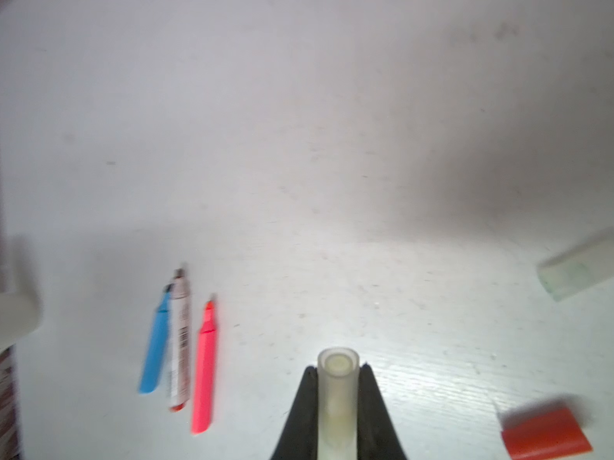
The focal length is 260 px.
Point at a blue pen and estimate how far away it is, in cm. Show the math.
Position in the image: (158, 333)
Endpoints: (147, 393), (170, 285)
Apparent size = sqrt((170 - 147)**2 + (393 - 285)**2) = 110 px
True size ~ 11.6 cm
Distance from the camera = focal length * true size / apparent size = 260 * 11.6 / 110 = 27.4 cm
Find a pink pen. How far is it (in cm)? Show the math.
Position in the image: (208, 333)
Endpoints: (200, 433), (210, 300)
Apparent size = sqrt((210 - 200)**2 + (433 - 300)**2) = 133 px
True size ~ 12.0 cm
Distance from the camera = focal length * true size / apparent size = 260 * 12.0 / 133 = 23.5 cm
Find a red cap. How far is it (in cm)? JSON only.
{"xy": [549, 437], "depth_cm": 13.9}
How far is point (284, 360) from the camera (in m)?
0.219
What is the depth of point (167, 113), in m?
0.263
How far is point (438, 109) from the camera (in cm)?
16.5
